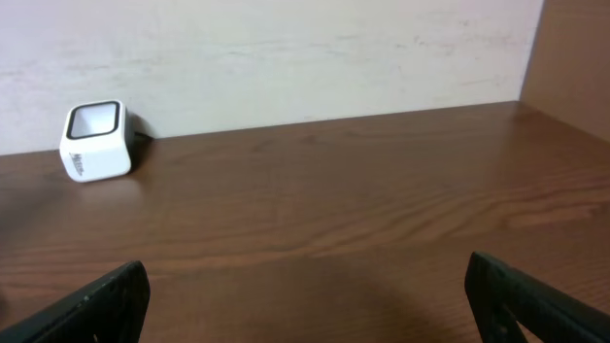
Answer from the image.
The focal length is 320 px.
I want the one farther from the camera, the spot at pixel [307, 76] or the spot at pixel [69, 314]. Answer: From the camera's viewpoint, the farther of the spot at pixel [307, 76] and the spot at pixel [69, 314] is the spot at pixel [307, 76].
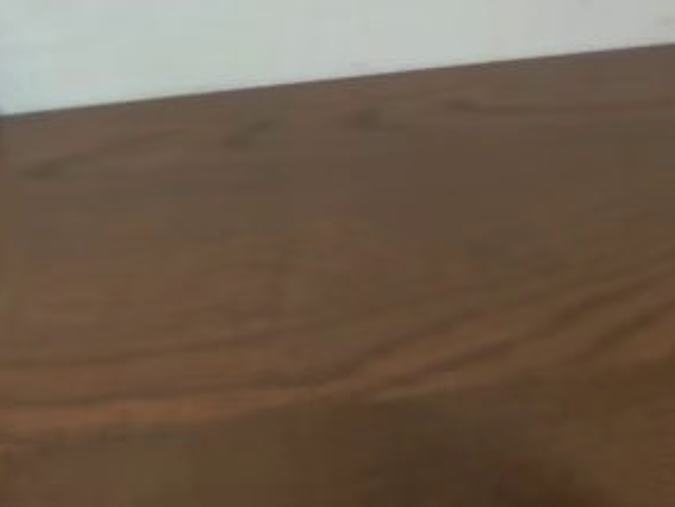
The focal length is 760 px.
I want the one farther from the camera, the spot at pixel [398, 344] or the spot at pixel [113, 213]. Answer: From the camera's viewpoint, the farther of the spot at pixel [398, 344] and the spot at pixel [113, 213] is the spot at pixel [113, 213].
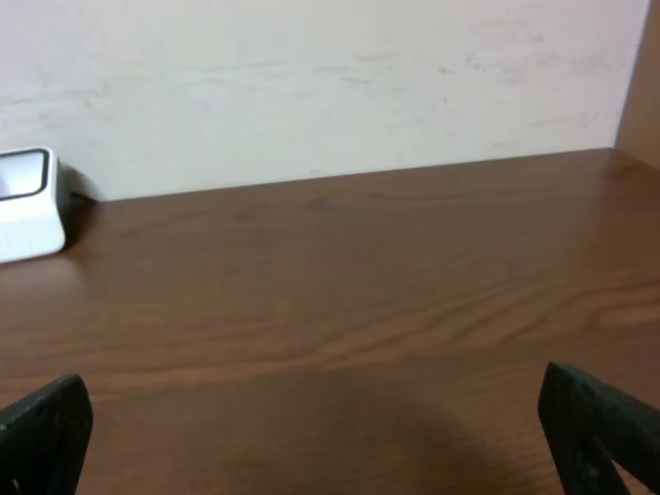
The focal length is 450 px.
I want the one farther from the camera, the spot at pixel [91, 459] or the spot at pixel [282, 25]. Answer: From the camera's viewpoint, the farther of the spot at pixel [91, 459] and the spot at pixel [282, 25] is the spot at pixel [282, 25].
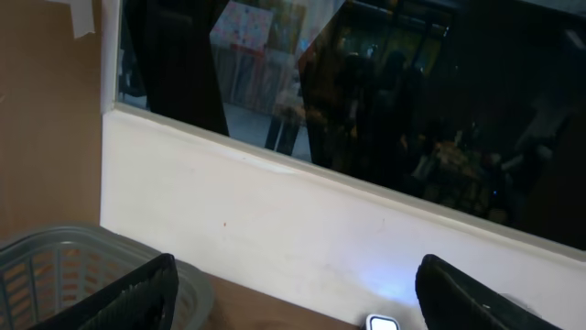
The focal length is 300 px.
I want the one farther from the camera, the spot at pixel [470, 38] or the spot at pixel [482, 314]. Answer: From the camera's viewpoint, the farther of the spot at pixel [470, 38] and the spot at pixel [482, 314] is the spot at pixel [470, 38].
